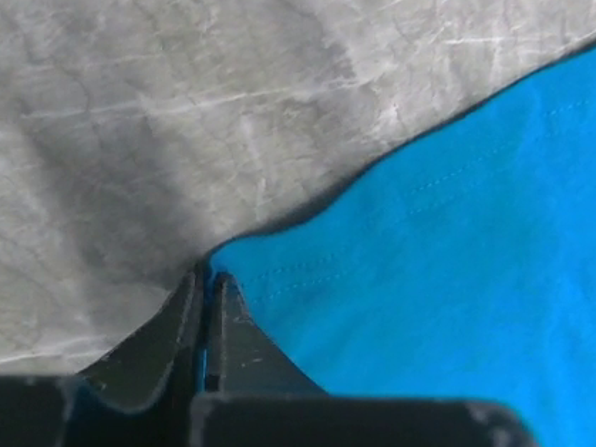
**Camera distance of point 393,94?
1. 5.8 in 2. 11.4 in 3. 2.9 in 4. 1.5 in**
1. 5.8 in

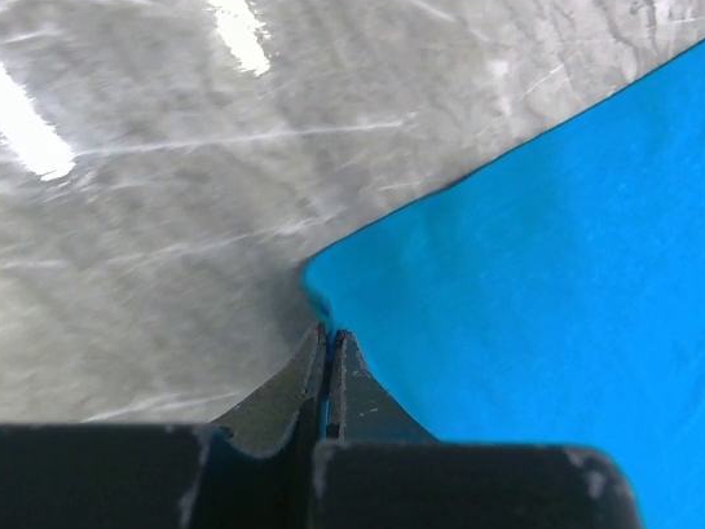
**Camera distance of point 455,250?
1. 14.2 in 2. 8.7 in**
2. 8.7 in

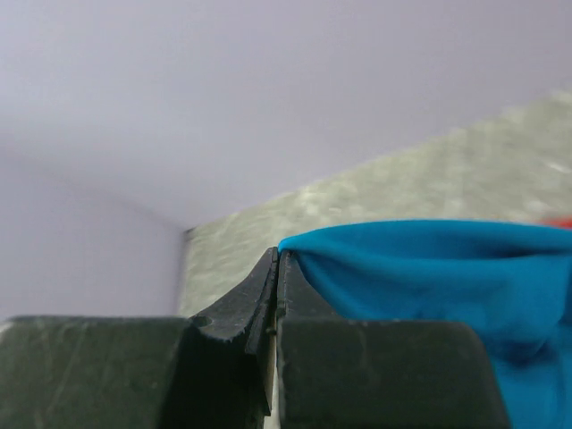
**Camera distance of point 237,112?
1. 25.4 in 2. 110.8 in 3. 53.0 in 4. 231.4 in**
1. 25.4 in

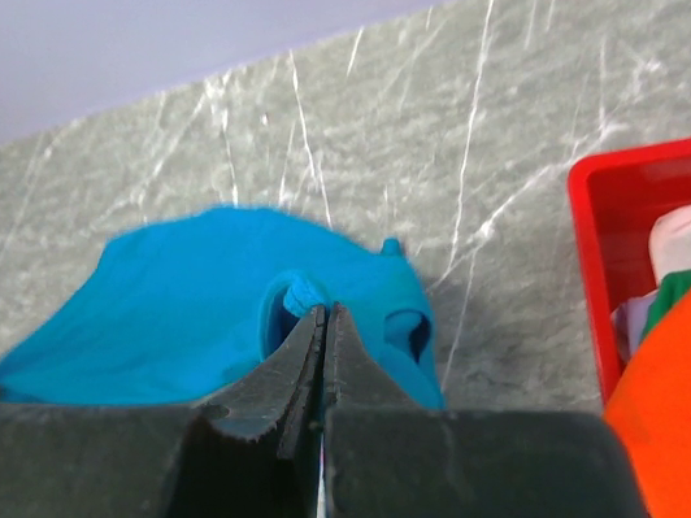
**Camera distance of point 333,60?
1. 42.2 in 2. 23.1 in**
2. 23.1 in

